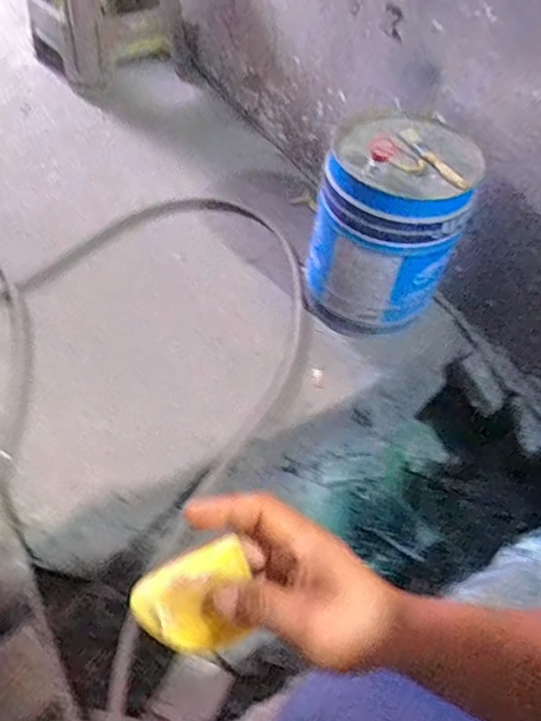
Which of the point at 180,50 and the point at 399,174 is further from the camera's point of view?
the point at 180,50

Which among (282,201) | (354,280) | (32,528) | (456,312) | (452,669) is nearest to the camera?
(452,669)

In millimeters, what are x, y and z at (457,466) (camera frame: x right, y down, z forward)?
(419, 237, 1253)

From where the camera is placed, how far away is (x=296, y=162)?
1653 mm

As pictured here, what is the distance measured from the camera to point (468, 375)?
4.035 ft

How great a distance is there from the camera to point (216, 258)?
1299 mm

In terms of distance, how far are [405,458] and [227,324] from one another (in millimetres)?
518

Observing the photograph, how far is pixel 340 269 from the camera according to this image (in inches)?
41.96

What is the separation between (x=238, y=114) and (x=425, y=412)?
45.14 inches

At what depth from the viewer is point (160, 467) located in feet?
3.223

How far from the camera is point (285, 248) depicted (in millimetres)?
1324

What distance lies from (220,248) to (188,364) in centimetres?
35.2

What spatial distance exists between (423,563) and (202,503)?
89.9 centimetres

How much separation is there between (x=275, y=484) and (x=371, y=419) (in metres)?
0.239

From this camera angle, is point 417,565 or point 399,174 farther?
point 417,565

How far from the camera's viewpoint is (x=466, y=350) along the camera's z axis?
123.4 cm

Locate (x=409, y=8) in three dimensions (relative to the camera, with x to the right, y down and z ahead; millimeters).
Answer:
(268, -677, 1071)

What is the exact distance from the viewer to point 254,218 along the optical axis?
139.9cm

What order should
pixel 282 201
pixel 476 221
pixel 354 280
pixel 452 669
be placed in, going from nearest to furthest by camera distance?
pixel 452 669 < pixel 476 221 < pixel 354 280 < pixel 282 201

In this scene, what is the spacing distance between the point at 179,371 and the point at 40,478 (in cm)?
31.1

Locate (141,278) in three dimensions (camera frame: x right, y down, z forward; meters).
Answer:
(-0.288, -0.183, 1.245)

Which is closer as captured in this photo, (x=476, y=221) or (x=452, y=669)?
(x=452, y=669)

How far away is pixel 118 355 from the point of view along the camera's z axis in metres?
1.103
